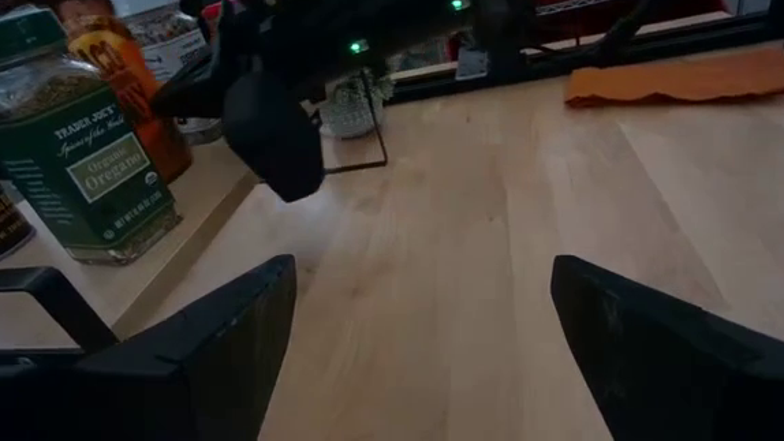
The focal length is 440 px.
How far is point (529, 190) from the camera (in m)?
0.43
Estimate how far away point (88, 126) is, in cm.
18.3
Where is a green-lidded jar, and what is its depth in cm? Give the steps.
Location: (40, 112)
Edge pixels: (7, 172), (111, 92)
Size in the image = sqrt((111 - 7)^2 + (172 - 92)^2) = 131 px
Real size ≈ 5.3 cm
Depth = focal length * real size / size in the image = 440 * 5.3 / 131 = 17.8 cm
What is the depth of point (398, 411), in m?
0.27
